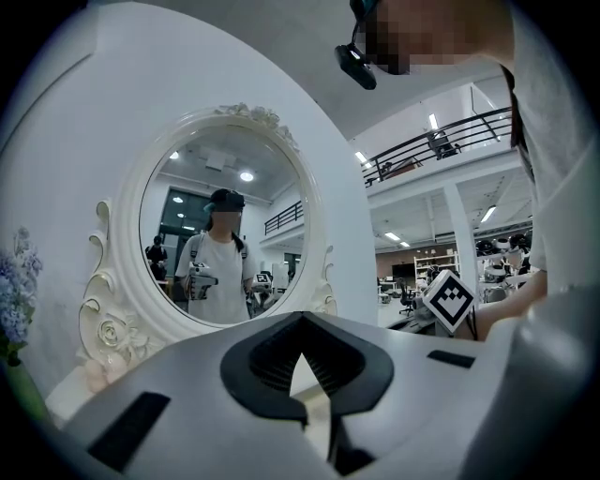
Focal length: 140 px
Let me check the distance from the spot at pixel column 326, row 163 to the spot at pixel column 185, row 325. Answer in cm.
Roughly 78.3 cm
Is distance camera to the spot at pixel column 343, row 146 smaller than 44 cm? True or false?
False
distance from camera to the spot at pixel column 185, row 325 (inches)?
Roughly 7.6 in
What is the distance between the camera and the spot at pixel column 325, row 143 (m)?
Roughly 0.711 m
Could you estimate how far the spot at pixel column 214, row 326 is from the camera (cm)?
Roughly 24.4 cm
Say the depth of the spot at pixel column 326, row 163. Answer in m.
Roughly 0.643 m
